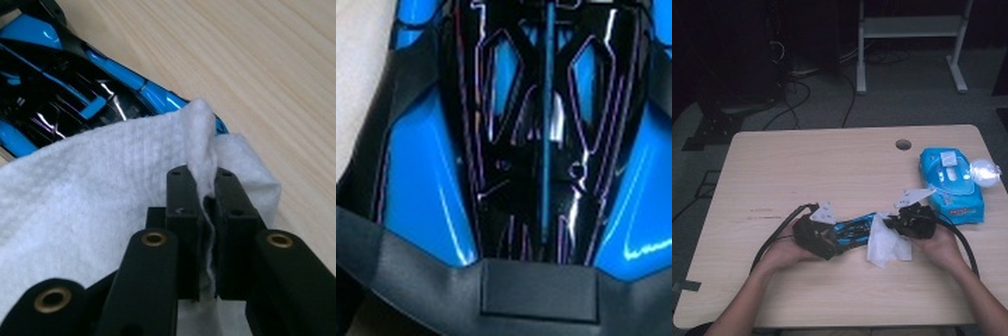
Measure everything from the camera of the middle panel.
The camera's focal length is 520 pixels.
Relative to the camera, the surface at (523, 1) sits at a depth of 8.7 cm.
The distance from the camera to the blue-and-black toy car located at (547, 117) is 7.9 cm.
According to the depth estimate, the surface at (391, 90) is 8.5 cm from the camera.
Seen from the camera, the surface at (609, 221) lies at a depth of 7.7 cm.
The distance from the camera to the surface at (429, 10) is 9.5 cm.
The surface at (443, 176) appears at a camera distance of 7.9 cm.
